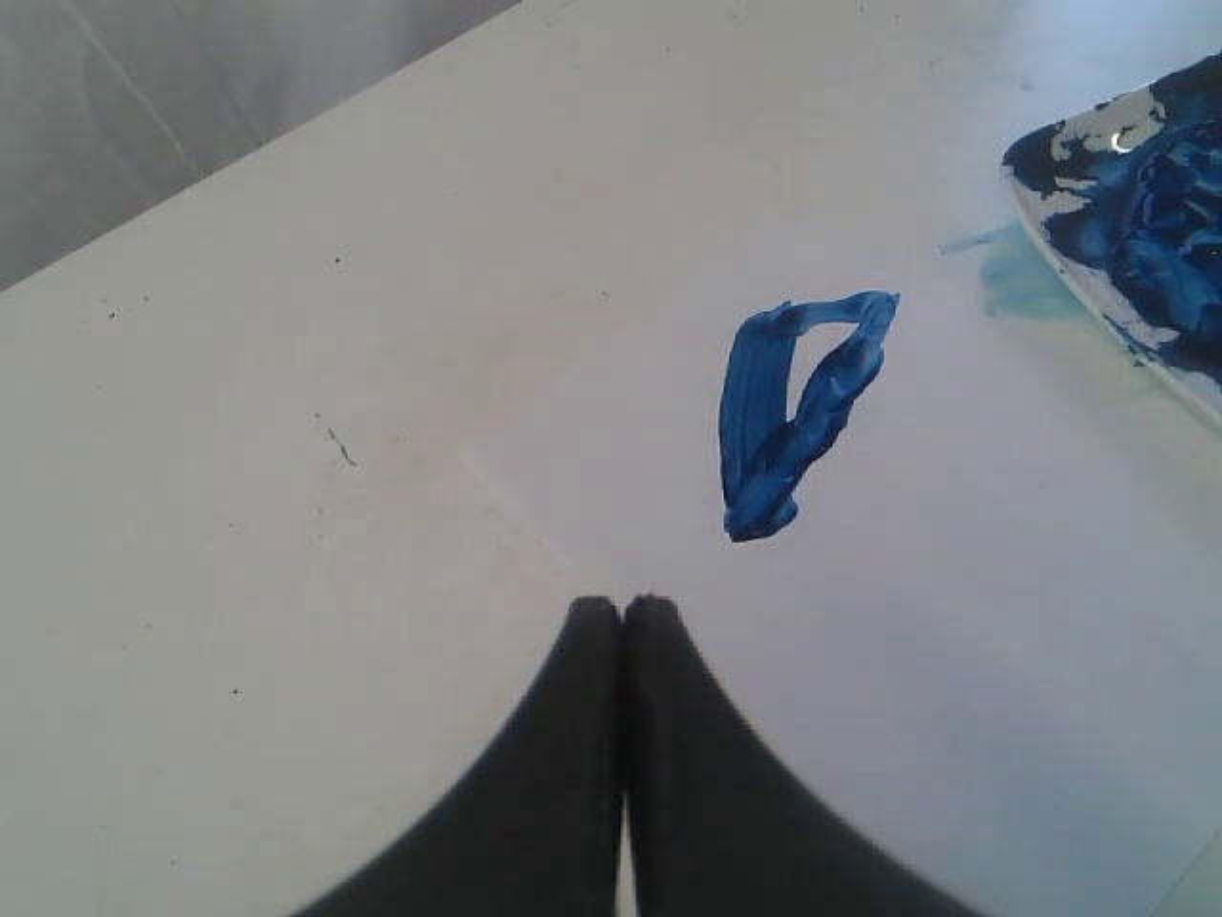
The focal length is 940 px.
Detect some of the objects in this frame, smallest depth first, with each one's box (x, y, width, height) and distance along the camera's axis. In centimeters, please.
blue glossy strip: [720, 290, 179, 253]; 38.6 cm
white plate: [1002, 53, 220, 371]; 41.2 cm

